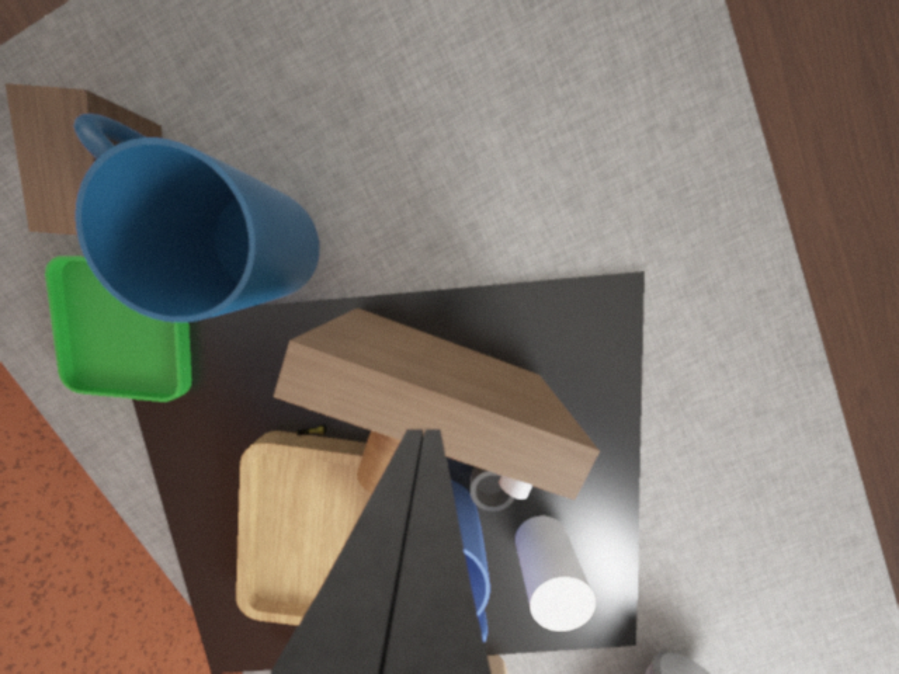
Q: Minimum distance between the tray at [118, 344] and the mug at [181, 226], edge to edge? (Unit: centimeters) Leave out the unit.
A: 2.7
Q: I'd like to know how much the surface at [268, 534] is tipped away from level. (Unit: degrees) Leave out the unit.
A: 0
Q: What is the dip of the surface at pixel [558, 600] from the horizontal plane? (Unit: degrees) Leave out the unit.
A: 0
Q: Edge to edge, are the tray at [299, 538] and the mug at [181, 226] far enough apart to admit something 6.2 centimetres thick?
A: Yes.
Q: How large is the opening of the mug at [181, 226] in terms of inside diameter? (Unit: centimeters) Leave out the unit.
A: 7.5
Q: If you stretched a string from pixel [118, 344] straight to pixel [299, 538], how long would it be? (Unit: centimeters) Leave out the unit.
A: 20.0
